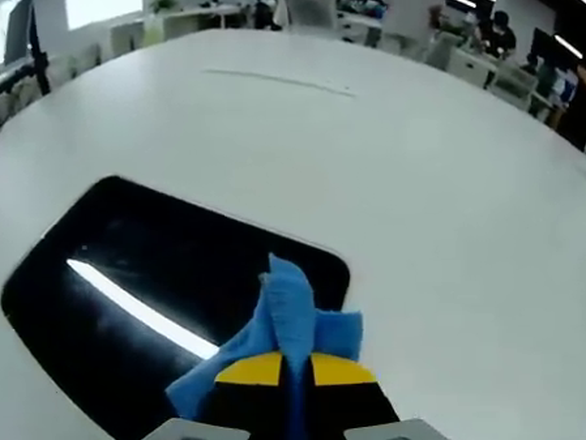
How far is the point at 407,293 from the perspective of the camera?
16.6cm

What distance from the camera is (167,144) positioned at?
0.862ft

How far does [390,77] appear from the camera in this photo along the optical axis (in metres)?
0.531

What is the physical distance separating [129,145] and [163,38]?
3.855 m

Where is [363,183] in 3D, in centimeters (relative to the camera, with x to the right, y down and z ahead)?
(6.3, -3.3, 24.1)

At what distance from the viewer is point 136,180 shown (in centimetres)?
22.0

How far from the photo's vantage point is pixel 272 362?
3.82 inches

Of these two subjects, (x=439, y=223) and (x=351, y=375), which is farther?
(x=439, y=223)

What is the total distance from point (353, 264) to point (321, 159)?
120mm

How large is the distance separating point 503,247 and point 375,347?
0.171 m

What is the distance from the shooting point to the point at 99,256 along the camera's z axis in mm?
156

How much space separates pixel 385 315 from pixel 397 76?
1.965 feet

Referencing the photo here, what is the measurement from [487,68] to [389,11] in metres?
1.130

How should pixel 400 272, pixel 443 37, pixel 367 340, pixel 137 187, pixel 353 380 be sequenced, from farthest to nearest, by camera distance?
pixel 443 37, pixel 137 187, pixel 400 272, pixel 367 340, pixel 353 380

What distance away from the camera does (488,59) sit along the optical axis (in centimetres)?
213.1

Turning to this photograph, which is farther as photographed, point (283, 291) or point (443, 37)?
point (443, 37)

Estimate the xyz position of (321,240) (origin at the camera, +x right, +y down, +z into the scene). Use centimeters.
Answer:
(2.0, 1.4, 19.0)

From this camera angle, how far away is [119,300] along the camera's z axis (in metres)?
0.137

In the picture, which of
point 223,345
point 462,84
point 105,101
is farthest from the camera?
point 462,84

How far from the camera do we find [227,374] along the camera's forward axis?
86mm

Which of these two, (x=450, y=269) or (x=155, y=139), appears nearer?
(x=450, y=269)

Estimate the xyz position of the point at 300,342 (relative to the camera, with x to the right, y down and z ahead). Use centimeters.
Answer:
(0.4, 5.2, 10.9)

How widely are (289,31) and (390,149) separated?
209.5 cm
